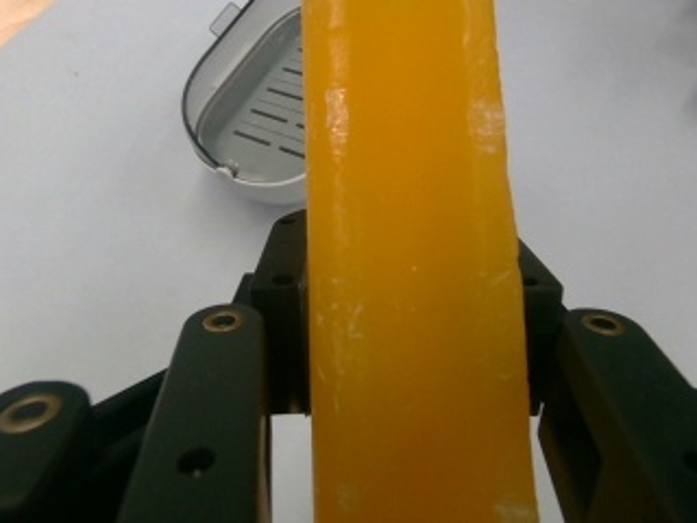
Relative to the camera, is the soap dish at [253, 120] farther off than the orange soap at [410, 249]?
Yes.
